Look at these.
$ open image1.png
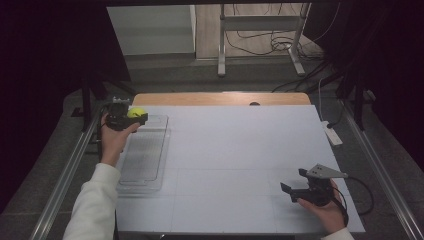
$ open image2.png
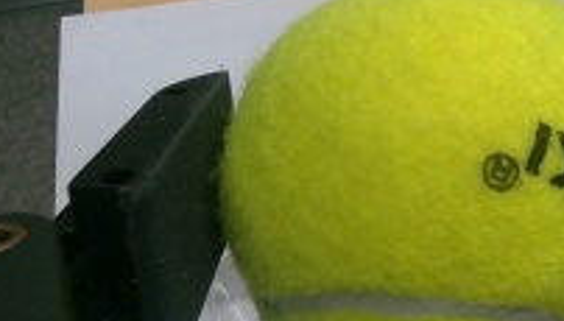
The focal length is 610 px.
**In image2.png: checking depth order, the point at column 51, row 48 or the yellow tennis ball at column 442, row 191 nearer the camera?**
The yellow tennis ball at column 442, row 191.

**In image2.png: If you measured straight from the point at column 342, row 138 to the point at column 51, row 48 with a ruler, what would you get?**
Roughly 120.8 cm.

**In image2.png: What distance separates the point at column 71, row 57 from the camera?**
Roughly 28.2 cm.

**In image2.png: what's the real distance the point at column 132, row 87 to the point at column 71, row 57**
Roughly 3.3 cm.

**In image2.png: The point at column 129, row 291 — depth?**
Roughly 8.4 cm.

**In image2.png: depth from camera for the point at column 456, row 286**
Roughly 7.6 cm.

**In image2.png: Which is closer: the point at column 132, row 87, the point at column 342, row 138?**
The point at column 342, row 138.

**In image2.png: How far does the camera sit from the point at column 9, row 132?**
Roughly 110.0 cm.

